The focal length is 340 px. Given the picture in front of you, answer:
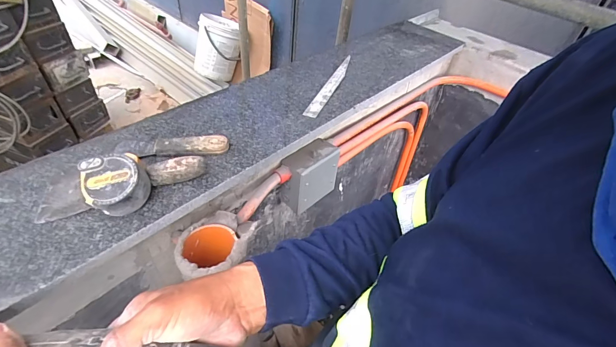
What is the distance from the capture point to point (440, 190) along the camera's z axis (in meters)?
0.286

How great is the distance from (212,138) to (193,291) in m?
0.296

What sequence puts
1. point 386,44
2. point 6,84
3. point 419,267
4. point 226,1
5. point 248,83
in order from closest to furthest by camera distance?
point 419,267
point 248,83
point 386,44
point 6,84
point 226,1

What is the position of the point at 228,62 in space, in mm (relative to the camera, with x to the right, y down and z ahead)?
(-556, -778, 2346)

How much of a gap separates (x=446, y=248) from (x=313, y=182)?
1.532ft

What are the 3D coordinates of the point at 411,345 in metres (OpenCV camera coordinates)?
(0.064, 0.107, 0.208)

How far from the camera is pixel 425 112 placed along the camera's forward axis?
1.076m

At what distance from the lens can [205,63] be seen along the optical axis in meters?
2.324

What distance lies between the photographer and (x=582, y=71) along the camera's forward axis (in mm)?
203

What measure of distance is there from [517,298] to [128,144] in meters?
0.512

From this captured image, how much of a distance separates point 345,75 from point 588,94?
0.567 m

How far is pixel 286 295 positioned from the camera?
29.7 cm

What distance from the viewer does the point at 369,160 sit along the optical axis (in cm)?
101.7

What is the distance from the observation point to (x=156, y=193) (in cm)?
44.8

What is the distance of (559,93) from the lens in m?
0.208

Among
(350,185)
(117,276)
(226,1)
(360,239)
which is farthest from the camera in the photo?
(226,1)

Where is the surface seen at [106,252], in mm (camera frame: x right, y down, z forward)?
(-230, 90, 383)

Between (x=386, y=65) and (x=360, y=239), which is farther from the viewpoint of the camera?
(x=386, y=65)

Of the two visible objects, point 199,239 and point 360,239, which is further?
point 199,239

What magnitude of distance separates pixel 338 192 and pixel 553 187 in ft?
2.630

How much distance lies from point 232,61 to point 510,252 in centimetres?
241.7

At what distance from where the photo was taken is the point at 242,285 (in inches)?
11.19

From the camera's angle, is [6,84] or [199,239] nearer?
[199,239]
